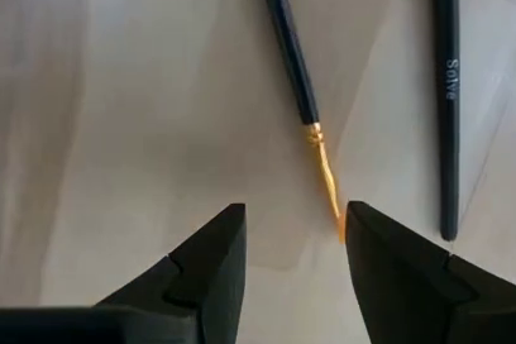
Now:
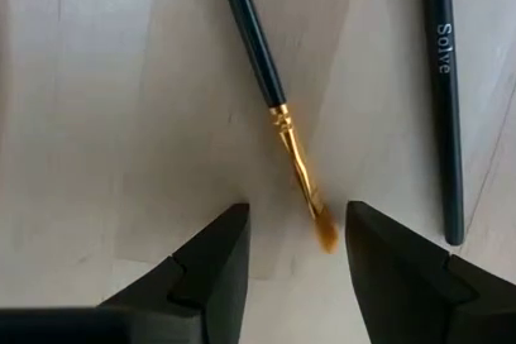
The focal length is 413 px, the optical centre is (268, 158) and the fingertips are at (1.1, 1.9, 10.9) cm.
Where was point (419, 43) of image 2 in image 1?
[430, 73]
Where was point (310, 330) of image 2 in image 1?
[324, 314]
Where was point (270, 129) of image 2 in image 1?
[304, 143]
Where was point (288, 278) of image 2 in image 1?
[310, 270]
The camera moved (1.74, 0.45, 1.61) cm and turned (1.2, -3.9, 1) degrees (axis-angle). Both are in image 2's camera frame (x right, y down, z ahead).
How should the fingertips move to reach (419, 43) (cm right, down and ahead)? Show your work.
Match in image 1: (430, 73)
Lens distortion: small
Corrected for the turn = (430, 73) rotated by (-1.2, 3.9, -1) degrees = (461, 76)
Disparity in x = 461 - 419 = 42 px
Pixels from centre = 461 - 268 = 193 px
Depth = (focal length * move right - pixels from centre * move ahead) / disparity = (413 * 1.74 - 193 * 1.61) / 42 = (718.62 - 310.73) / 42 = 407.89 / 42 = 9.7 cm
Right of the camera = (x - centre x) * depth / focal length = (419 - 268) * 9.7 / 413 = 3.5 cm
Down from the camera = (y - centre y) * depth / focal length = (43 - 158) * 9.7 / 413 = -2.7 cm
Offset = (right, down, depth) - fingertips = (3.5, -2.7, 9.7) - (1.1, 1.9, 10.9) = (2.4, -4.6, -1.2) cm
Between the fingers? no
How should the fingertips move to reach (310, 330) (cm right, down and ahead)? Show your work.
Match in image 1: (324, 314)
Lens distortion: small
Corrected for the turn = (324, 314) rotated by (-1.2, 3.9, -1) degrees = (356, 325)
Disparity in x = 356 - 310 = 46 px
Pixels from centre = 356 - 268 = 88 px
Depth = (focal length * move right - pixels from centre * move ahead) / disparity = (413 * 1.74 - 88 * 1.61) / 46 = (718.62 - 141.68) / 46 = 576.94 / 46 = 12.5 cm
Right of the camera = (x - centre x) * depth / focal length = (310 - 268) * 12.5 / 413 = 1.3 cm
Down from the camera = (y - centre y) * depth / focal length = (330 - 158) * 12.5 / 413 = 5.2 cm
Offset = (right, down, depth) - fingertips = (1.3, 5.2, 12.5) - (1.1, 1.9, 10.9) = (0.2, 3.3, 1.6) cm
Between the fingers? no
